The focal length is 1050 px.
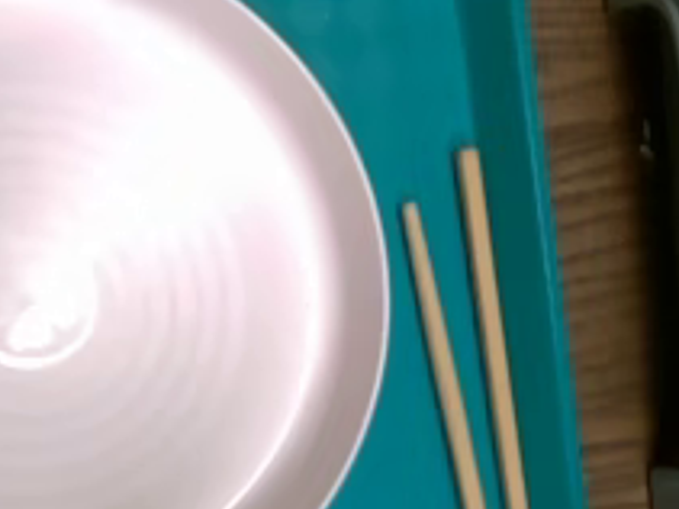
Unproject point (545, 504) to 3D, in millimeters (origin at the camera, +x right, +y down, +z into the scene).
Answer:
(65, 79, 322)

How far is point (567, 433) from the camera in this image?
0.318 meters

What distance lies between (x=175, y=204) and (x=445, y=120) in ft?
0.283

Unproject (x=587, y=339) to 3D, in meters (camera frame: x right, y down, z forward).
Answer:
(0.082, 0.028, 0.339)

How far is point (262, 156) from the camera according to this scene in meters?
0.292

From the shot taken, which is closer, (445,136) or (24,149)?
(24,149)

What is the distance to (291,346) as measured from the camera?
0.295m

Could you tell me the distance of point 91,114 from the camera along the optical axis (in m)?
0.280

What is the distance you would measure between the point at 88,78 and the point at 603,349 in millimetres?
180

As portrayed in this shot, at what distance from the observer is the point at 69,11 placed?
0.275 metres

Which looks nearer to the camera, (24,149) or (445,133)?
(24,149)

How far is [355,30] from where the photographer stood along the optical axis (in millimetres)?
310

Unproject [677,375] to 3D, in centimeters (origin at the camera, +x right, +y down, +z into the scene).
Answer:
(11.6, 4.1, 35.0)

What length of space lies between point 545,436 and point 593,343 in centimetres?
3.9

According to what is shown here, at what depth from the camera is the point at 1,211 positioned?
272mm

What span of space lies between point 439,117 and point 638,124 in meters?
0.074

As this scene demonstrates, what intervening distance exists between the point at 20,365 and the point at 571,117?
184mm

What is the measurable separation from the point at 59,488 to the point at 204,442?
0.040 m

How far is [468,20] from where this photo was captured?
32.0cm

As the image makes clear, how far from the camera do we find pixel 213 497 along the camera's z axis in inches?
11.23
